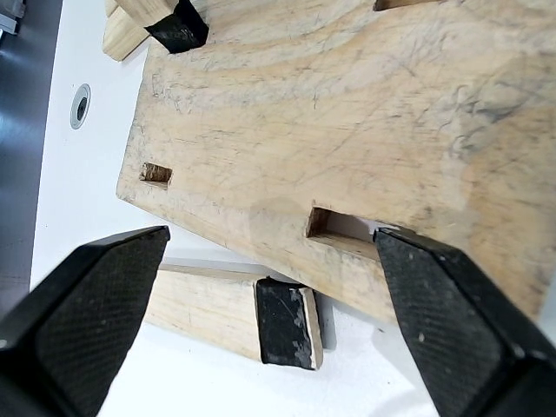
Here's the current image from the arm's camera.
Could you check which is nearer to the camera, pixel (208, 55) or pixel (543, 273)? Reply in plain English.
Measured from the camera, the closer of pixel (208, 55) and pixel (543, 273) is pixel (543, 273).
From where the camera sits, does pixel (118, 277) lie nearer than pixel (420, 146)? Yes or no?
Yes
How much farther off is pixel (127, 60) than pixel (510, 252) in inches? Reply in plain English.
Depth-wise, pixel (127, 60) exceeds pixel (510, 252) by 7.9 in.
